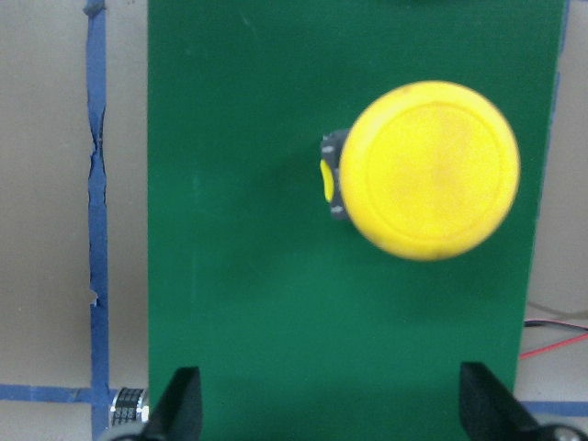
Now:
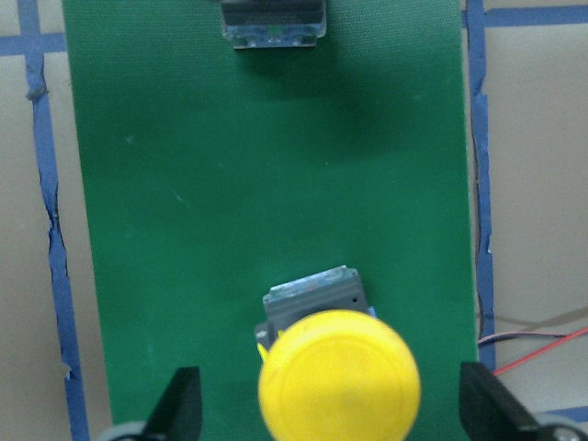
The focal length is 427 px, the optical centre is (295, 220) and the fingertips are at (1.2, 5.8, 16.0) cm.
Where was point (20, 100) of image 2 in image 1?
[77, 13]
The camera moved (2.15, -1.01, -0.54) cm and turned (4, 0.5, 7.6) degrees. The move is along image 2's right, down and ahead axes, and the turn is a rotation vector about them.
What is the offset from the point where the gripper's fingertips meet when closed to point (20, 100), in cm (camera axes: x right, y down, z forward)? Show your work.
Same point in image 1: (77, 13)
Lens distortion: small
With the camera's turn undone = (77, 13) rotated by (-4, -0.5, -7.6) degrees = (56, 77)
Parallax in x = 56 - 20 = 36 px
Pixels from centre = 56 - 295 = -239 px
Depth = (focal length × move right - pixels from centre × move ahead) / parallax = (427 × 2.15 - (-239) × (-0.54)) / 36 = (918.05 - 129.06) / 36 = 788.99 / 36 = 21.9 cm
Right of the camera = (x - centre x) × depth / focal length = (20 - 295) × 21.9 / 427 = -14.1 cm
Down from the camera = (y - centre y) × depth / focal length = (100 - 220) × 21.9 / 427 = -6.2 cm
Offset = (right, down, depth) - fingertips = (-14.1, -6.2, 21.9) - (1.2, 5.8, 16.0) = (-15.3, -12.0, 5.9) cm
Is that point where the fingertips would close? no
